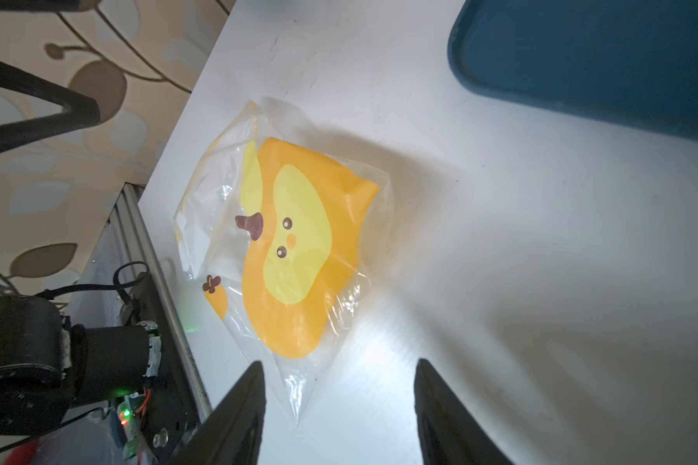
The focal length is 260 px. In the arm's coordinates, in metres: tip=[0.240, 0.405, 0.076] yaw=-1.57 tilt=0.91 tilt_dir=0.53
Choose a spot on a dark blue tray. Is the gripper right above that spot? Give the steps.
Dark blue tray: at (604, 60)
Going straight down, the gripper lands at: (398, 354)
Offset right in the picture ≈ 0.108 m
Offset up in the picture ≈ 0.124 m
Picture right, in the arm's axes = (cos(yaw), sin(yaw)) = (cos(-1.57), sin(-1.57)) = (0.001, -1.000)
Picture up, in the arm's axes = (-sin(yaw), cos(yaw)) = (1.000, 0.001)
Move = offset right * picture right + offset up * picture up = 0.108 * (0.001, -1.000) + 0.124 * (1.000, 0.001) = (0.124, -0.108) m
New position = tip + move = (0.240, 0.405) + (0.124, -0.108) = (0.364, 0.297) m
Length of the move = sqrt(0.124^2 + (-0.108)^2) = 0.164 m
Lined up (within 0.02 m)? 0.164 >= 0.02, so no
